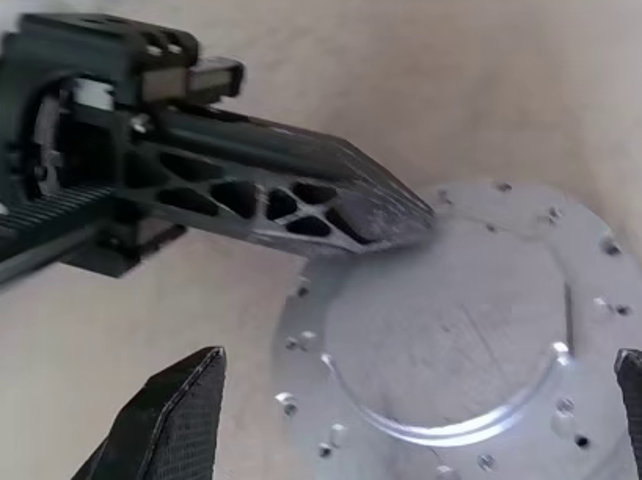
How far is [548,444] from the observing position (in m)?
0.133

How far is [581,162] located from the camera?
7.60 inches

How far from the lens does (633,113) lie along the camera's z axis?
0.639ft

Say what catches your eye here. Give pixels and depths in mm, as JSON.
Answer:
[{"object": "flat round grey metal lid", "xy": [465, 358], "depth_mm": 143}]

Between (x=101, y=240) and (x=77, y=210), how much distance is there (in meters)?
0.014

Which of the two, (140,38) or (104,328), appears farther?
(104,328)

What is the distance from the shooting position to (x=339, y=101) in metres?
0.249

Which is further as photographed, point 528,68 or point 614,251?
point 528,68

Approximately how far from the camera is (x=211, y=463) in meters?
0.090

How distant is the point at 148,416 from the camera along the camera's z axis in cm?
7.8

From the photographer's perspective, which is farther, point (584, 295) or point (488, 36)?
point (488, 36)

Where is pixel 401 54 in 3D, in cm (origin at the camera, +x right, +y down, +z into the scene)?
(3.2, -7.3, 24.9)

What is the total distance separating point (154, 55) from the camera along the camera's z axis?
14.6cm

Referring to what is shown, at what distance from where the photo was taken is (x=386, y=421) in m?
0.146

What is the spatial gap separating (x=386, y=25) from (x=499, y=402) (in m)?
0.176

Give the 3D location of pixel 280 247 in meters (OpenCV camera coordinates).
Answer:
(-0.010, 0.002, 0.156)

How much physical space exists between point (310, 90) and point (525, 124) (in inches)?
3.60
